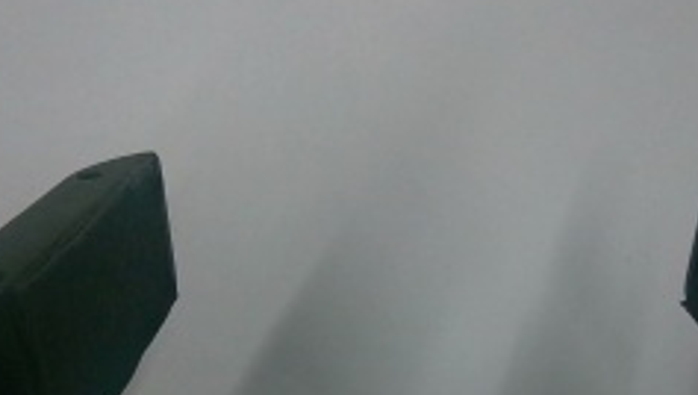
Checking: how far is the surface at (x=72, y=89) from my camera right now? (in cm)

15.5 cm from the camera.

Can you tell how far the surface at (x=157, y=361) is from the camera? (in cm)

Maybe 12.2 cm.

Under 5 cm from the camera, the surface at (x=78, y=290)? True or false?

false

